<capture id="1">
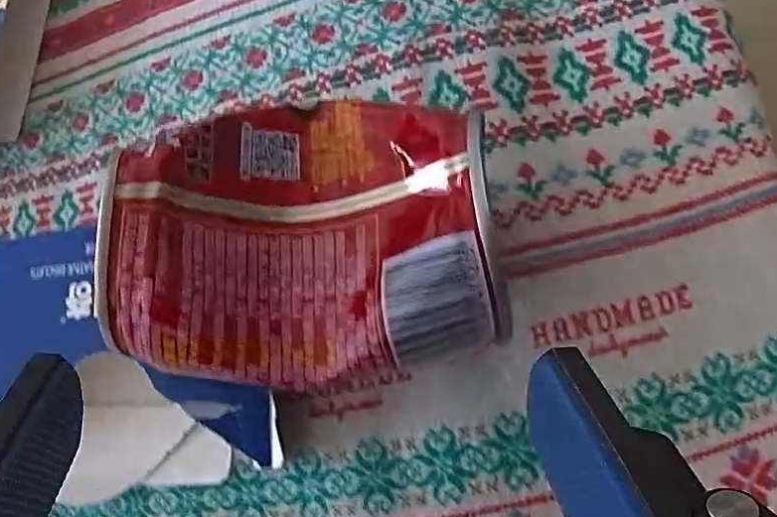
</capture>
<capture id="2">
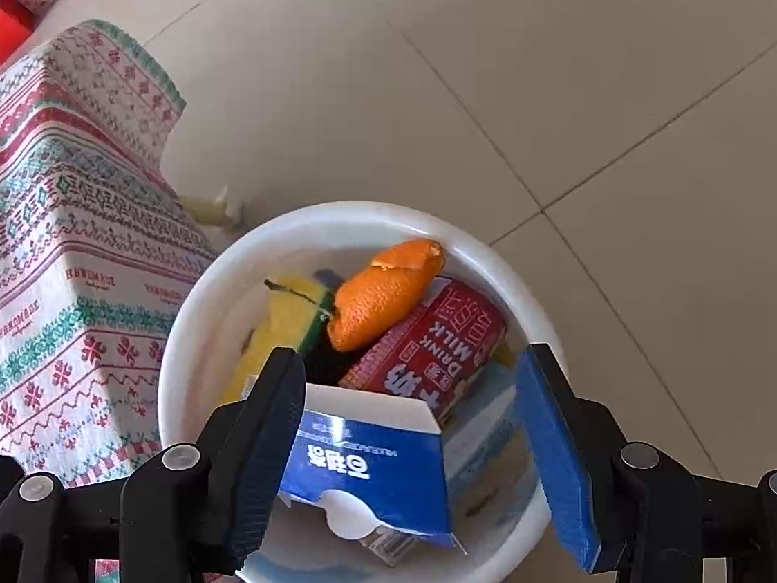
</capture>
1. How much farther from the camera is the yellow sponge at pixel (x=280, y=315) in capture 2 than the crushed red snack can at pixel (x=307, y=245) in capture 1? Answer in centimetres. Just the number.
9.2
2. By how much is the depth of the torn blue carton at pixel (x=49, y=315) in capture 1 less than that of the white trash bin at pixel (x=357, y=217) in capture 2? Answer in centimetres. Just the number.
3.3
